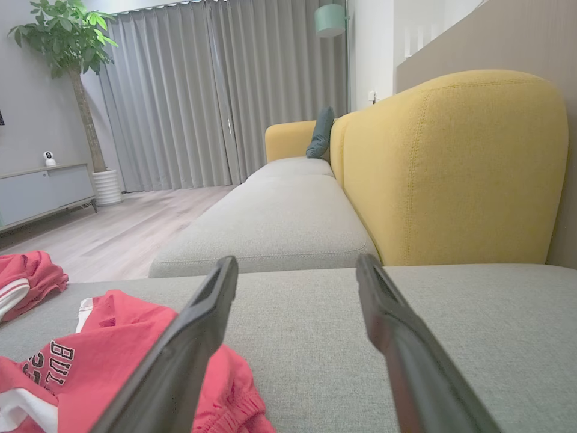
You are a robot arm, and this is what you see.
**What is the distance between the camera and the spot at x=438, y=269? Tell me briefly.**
The spot at x=438, y=269 sits about 46.0 centimetres away.

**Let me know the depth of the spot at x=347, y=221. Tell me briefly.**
About 82.2 centimetres from the camera.

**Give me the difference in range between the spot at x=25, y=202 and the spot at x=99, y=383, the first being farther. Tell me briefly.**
202.4 centimetres, approximately.

